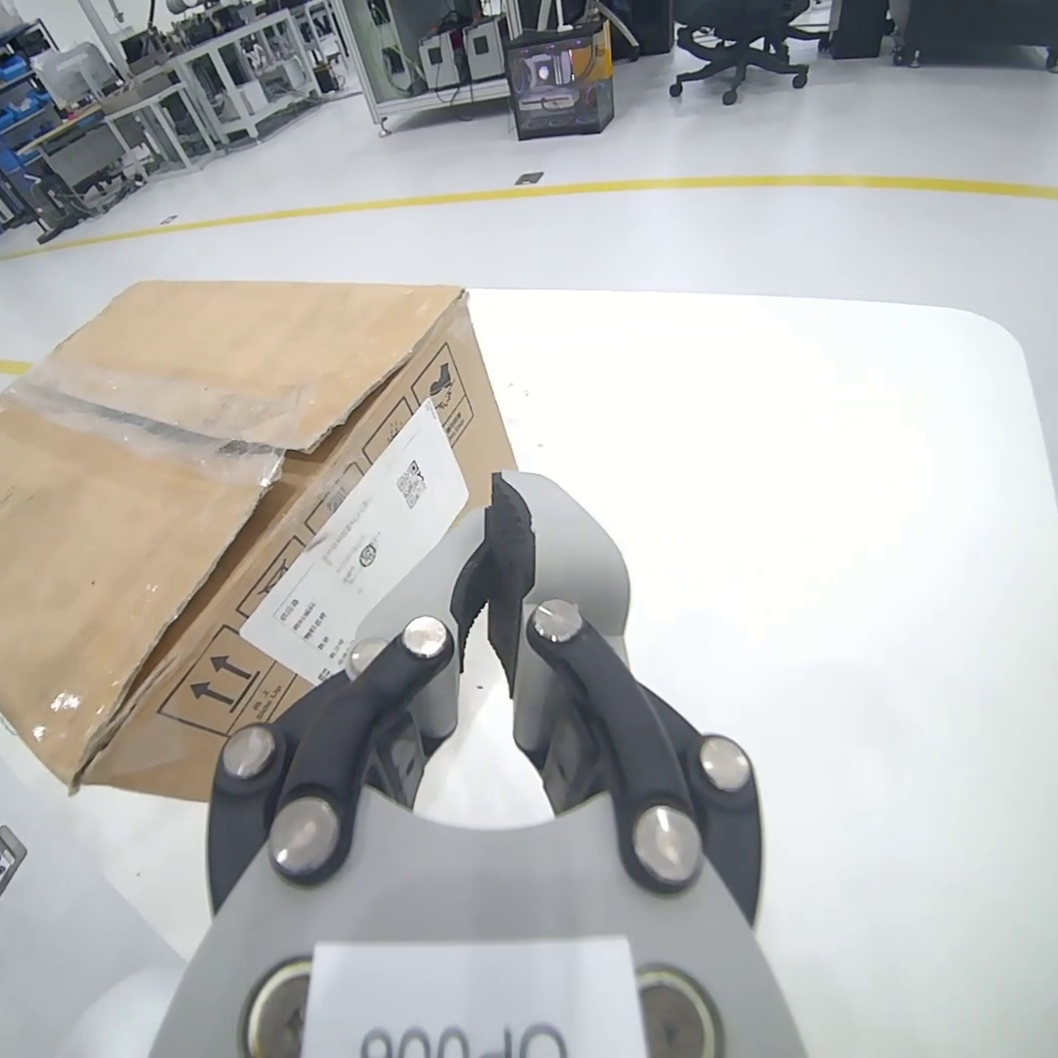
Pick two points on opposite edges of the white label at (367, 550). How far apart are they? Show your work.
Actual size ~ 12.5 cm
Opposite edges: (279, 662), (450, 447)
Size in pixels = sqrt((450 - 279)**2 + (662 - 447)**2) = 275 px
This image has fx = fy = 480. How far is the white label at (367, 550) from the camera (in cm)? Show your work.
Distance from the camera = focal length * actual size / size in pixels = 480 * 12.5 / 275 = 21.8 cm
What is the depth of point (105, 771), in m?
0.142
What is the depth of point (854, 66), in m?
2.098
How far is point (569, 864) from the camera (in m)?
0.056
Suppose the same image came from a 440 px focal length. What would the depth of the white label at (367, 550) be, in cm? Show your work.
Distance from the camera = focal length * actual size / size in pixels = 440 * 12.5 / 275 = 20.0 cm
